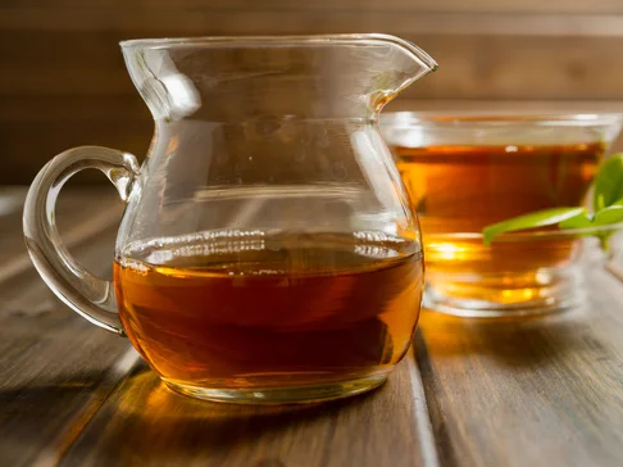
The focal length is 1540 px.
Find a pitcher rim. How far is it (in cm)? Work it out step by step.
Pixel: (286, 41)
Endpoints: (119, 41), (437, 64)
Apparent span = √((437 - 119)² + (64 - 41)²) = 319 px
True span ≈ 8.6 cm
Depth = focal length · true span / apparent span = 1540 · 8.6 / 319 = 41.5 cm
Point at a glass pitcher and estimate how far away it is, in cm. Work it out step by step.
Pixel: (254, 220)
Endpoints: (208, 397), (300, 39)
Apparent span = √((300 - 208)² + (397 - 39)²) = 370 px
True span ≈ 10.1 cm
Depth = focal length · true span / apparent span = 1540 · 10.1 / 370 = 42.0 cm
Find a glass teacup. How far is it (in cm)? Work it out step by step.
Pixel: (496, 191)
Endpoints: (437, 114), (573, 302)
Apparent span = √((573 - 437)² + (302 - 114)²) = 232 px
True span ≈ 8.2 cm
Depth = focal length · true span / apparent span = 1540 · 8.2 / 232 = 54.4 cm
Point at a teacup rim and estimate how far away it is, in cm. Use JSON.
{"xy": [498, 119], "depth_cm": 56.0}
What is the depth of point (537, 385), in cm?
43.2
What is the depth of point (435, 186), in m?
0.55
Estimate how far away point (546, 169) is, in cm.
55.0
